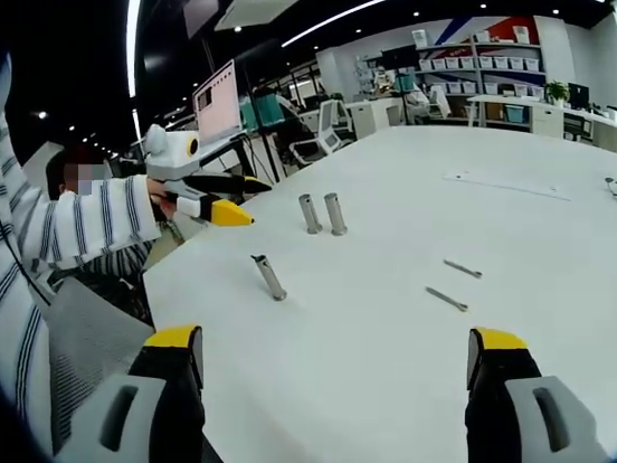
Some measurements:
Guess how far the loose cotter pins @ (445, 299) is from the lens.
20.7 centimeters or so.
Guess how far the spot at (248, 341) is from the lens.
24.0 centimeters or so.
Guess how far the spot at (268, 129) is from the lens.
183.0 centimeters or so.
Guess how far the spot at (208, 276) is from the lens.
37.6 centimeters or so.
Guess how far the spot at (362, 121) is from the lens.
330.4 centimeters or so.
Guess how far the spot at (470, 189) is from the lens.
36.6 centimeters or so.
